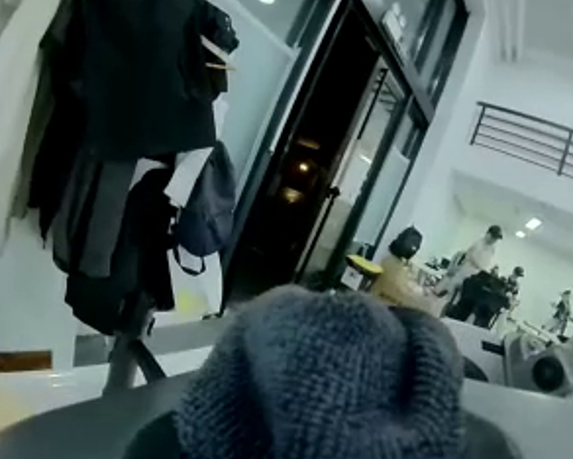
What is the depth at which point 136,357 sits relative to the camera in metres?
0.323

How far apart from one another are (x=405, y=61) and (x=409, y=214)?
1884mm

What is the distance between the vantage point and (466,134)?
4032 mm

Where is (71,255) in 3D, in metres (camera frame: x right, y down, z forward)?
(-0.529, 0.070, 0.652)

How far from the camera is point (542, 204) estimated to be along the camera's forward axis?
347.2cm

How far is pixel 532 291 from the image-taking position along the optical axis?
12.807 feet

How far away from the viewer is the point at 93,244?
68.2cm

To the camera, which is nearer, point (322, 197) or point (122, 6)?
point (122, 6)

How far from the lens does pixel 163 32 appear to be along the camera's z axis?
0.547 meters

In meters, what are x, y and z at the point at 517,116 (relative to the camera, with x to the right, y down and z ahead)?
(3.600, -1.747, 3.679)

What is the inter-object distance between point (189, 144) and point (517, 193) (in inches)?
187.63

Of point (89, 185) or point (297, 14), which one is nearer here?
point (89, 185)

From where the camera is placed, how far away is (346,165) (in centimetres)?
250.5

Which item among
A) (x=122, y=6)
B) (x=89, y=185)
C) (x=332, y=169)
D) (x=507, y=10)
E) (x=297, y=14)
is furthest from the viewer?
(x=507, y=10)

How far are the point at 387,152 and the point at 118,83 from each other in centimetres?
285.6

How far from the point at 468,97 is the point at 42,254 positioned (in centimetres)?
477.8

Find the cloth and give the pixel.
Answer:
(320, 408)

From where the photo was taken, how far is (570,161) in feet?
10.601
